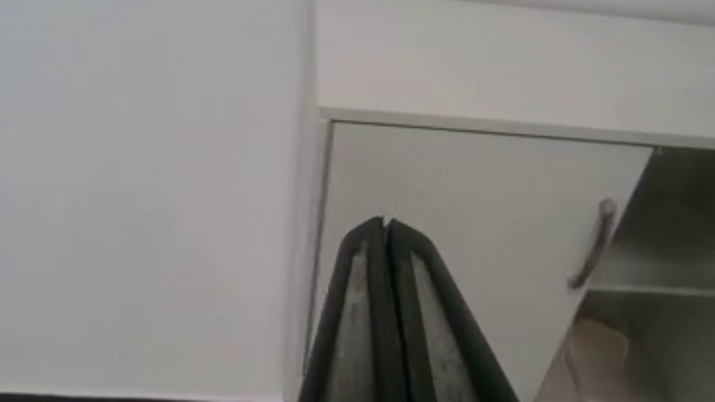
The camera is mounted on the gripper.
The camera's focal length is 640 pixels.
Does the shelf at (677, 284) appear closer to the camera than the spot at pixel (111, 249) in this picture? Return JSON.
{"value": true}
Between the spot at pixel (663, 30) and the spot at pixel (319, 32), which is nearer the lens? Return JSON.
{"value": "spot at pixel (319, 32)"}
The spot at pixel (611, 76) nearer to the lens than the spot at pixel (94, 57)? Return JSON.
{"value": true}
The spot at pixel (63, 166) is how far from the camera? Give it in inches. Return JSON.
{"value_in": 30.7}
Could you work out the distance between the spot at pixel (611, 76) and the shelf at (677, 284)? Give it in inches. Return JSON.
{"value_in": 10.6}
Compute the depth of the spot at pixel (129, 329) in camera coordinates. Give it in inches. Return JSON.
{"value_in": 36.9}
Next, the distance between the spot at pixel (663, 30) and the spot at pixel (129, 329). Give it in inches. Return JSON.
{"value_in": 31.6}
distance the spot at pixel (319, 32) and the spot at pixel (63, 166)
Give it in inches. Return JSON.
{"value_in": 16.0}
